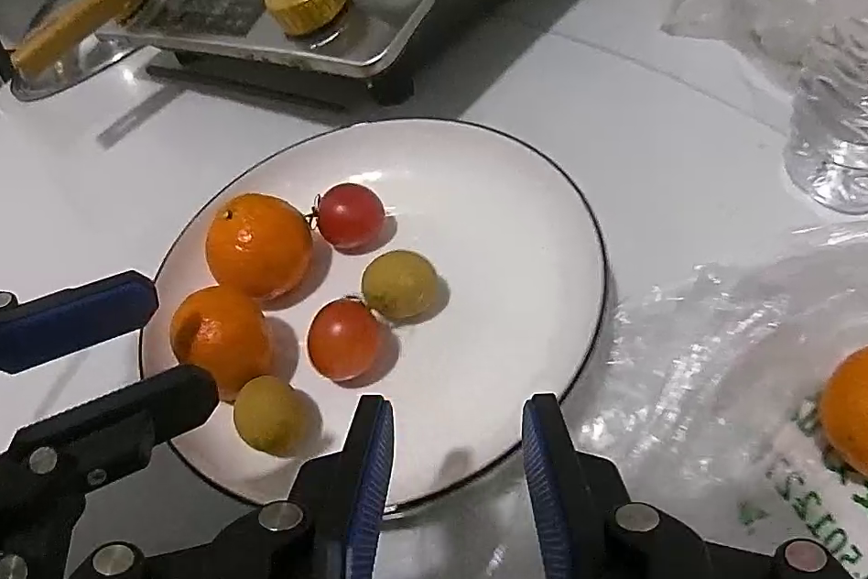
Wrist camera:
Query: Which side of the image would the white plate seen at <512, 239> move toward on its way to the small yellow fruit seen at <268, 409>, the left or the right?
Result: Left.
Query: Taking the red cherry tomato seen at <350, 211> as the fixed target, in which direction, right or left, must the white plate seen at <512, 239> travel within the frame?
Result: Left.
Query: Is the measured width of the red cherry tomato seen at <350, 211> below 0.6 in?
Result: No.
